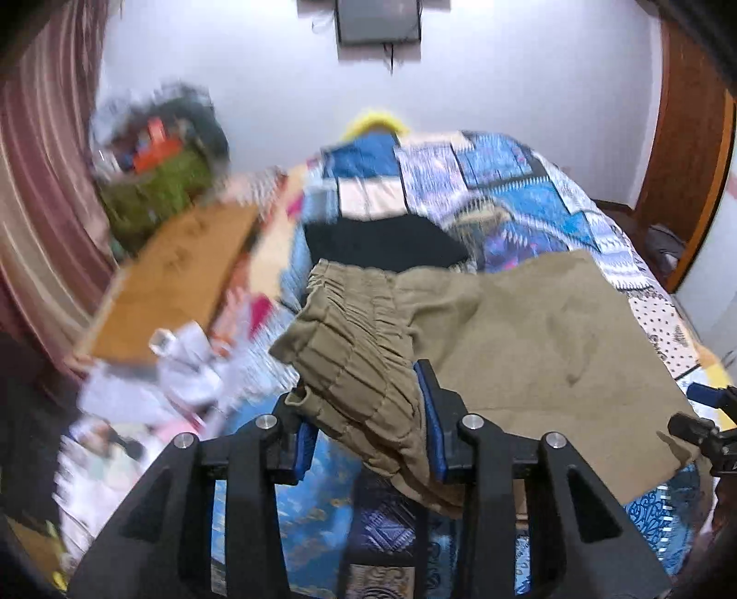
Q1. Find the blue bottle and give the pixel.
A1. This photo doesn't show any blue bottle.

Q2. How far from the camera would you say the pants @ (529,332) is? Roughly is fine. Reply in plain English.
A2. Roughly 184 millimeters from the viewpoint.

